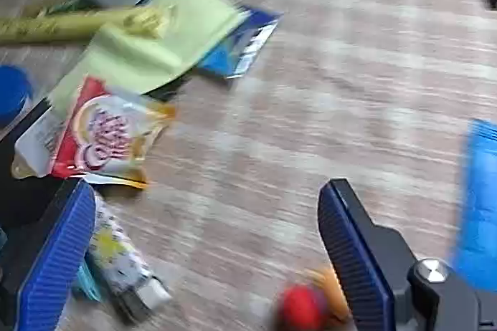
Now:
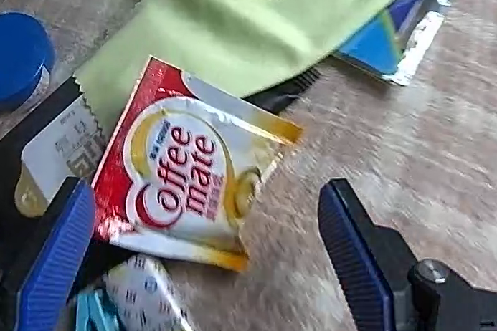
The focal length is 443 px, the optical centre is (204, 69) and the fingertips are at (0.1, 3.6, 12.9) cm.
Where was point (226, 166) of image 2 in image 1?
[132, 132]
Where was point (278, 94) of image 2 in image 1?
[163, 92]
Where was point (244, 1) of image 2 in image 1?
[144, 43]
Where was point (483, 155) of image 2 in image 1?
[293, 114]
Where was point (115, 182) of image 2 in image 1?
[69, 145]
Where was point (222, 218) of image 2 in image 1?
[130, 160]
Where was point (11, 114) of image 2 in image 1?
[7, 126]
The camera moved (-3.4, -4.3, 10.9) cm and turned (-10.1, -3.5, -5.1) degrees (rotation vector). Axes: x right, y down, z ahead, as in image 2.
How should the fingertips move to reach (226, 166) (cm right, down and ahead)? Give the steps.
Match in image 1: (132, 132)
Lens distortion: small
With the camera's turn undone = (132, 132) rotated by (10.1, 3.5, 5.1) degrees = (158, 48)
Shift in y = 48 - 166 = -118 px
Pixels from centre = 48 - 69 = -21 px
Depth = (focal length * move down - pixels from centre * move ahead) / shift = (443 * (-4.3) - (-21) * 10.9) / (-118) = (-1904.9 - (-228.9)) / (-118) = -1676 / (-118) = 14.2 cm
Right of the camera = (x - centre x) * depth / focal length = (226 - 204) * 14.2 / 443 = 0.7 cm
Down from the camera = (y - centre y) * depth / focal length = (166 - 69) * 14.2 / 443 = 3.1 cm
Offset = (right, down, depth) - fingertips = (0.7, 3.1, 14.2) - (0.1, 3.6, 12.9) = (0.6, -0.5, 1.3) cm
Between the fingers? maybe
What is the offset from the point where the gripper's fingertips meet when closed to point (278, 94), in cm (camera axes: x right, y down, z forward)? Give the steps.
Match in image 1: (163, 92)
Lens distortion: small
With the camera's turn undone = (163, 92) rotated by (10.1, 3.5, 5.1) degrees = (192, 11)
Shift in x = 192 - 278 = -86 px
Pixels from centre = 192 - 204 = -12 px
Depth = (focal length * move right - pixels from centre * move ahead) / shift = (443 * (-3.4) - (-12) * 10.9) / (-86) = (-1506.2 - (-130.8)) / (-86) = -1375.4 / (-86) = 16.0 cm
Right of the camera = (x - centre x) * depth / focal length = (278 - 204) * 16.0 / 443 = 2.7 cm
Down from the camera = (y - centre y) * depth / focal length = (94 - 69) * 16.0 / 443 = 0.9 cm
Offset = (right, down, depth) - fingertips = (2.7, 0.9, 16.0) - (0.1, 3.6, 12.9) = (2.6, -2.7, 3.1) cm
Between the fingers? no
